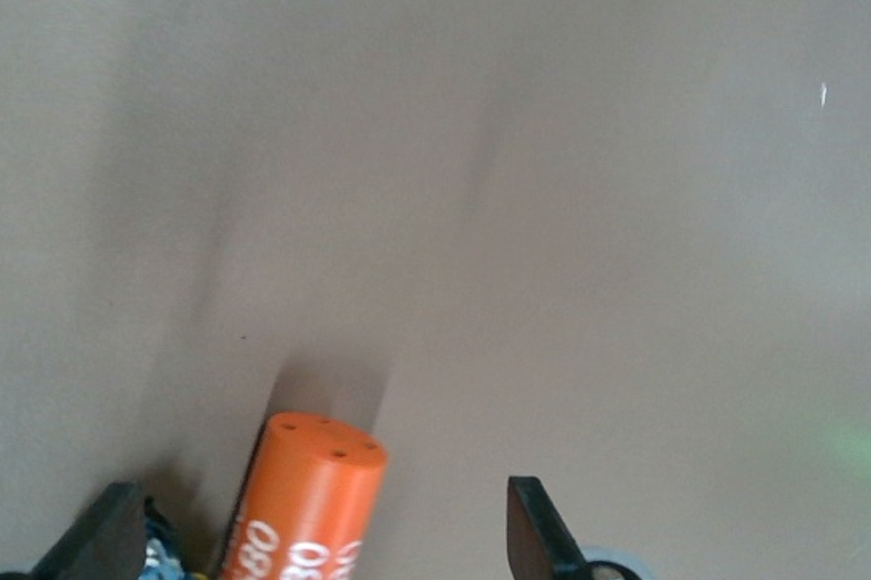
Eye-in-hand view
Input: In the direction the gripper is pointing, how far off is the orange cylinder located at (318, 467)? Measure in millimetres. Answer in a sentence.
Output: The forward offset of the orange cylinder located at (318, 467) from the gripper's fingertips along the tool axis is 38 millimetres.
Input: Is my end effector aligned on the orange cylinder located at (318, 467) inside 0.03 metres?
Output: Yes
